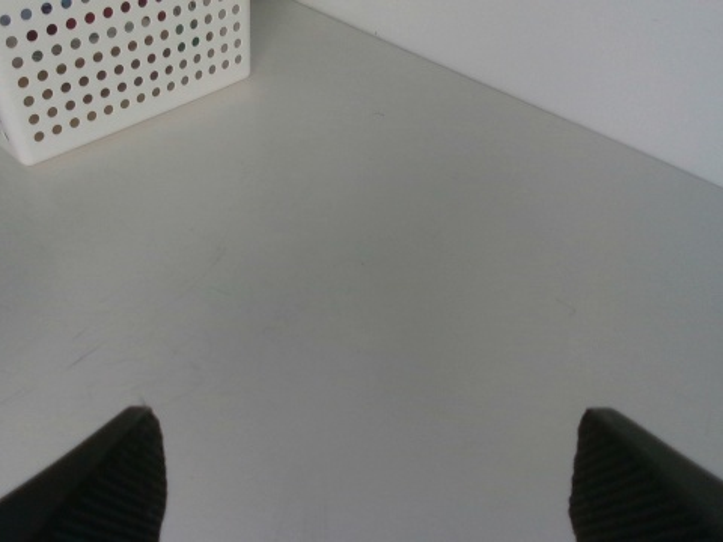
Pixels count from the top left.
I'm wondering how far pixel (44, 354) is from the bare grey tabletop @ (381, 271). about 0.229 m
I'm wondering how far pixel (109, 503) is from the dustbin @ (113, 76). about 0.534 m
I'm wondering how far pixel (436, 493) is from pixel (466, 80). about 0.456 m
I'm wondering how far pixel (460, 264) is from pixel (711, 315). about 0.169 m
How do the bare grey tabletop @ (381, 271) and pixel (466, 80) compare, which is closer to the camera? the bare grey tabletop @ (381, 271)
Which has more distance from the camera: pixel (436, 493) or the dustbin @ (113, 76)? the dustbin @ (113, 76)
